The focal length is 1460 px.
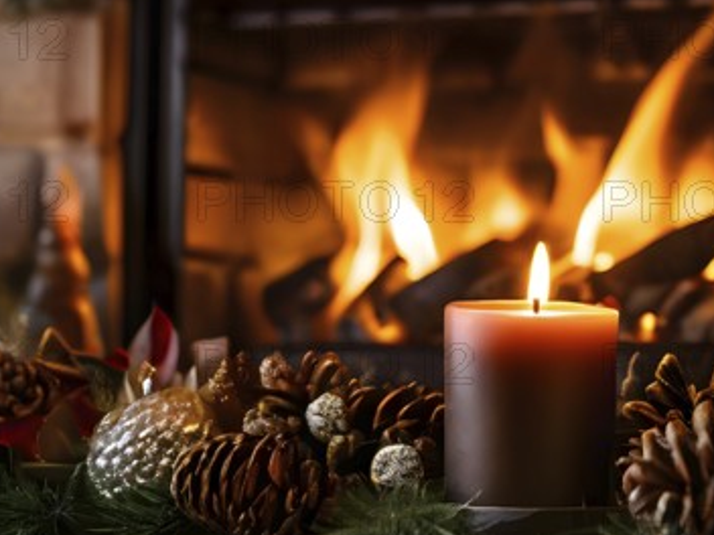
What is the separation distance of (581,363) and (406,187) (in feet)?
2.47

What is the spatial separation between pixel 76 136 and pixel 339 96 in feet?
0.96

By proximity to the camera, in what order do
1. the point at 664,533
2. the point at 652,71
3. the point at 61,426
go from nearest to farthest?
1. the point at 664,533
2. the point at 61,426
3. the point at 652,71

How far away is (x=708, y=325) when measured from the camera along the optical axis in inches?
56.1

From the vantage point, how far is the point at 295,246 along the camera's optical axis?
1648 mm

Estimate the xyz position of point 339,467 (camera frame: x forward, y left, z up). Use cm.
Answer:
(89, 1, -12)

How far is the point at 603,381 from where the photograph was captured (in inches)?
32.7

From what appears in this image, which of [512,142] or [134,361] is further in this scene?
[512,142]

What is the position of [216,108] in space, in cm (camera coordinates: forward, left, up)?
(159, 15, 17)

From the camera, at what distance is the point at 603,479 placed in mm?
833

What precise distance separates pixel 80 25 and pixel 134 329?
0.33 m

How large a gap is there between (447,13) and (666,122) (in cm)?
27

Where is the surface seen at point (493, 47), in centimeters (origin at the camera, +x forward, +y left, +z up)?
(160, -15, 24)

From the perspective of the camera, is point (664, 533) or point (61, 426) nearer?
point (664, 533)

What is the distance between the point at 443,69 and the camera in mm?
1606

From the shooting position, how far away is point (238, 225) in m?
1.64

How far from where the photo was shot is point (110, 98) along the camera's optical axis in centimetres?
154

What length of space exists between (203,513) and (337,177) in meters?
0.81

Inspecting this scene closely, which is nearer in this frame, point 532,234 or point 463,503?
point 463,503

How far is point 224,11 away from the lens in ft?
5.20

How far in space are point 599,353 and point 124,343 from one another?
2.71 ft

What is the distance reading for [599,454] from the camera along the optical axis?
2.72 feet

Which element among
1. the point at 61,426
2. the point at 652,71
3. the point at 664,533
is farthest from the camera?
the point at 652,71
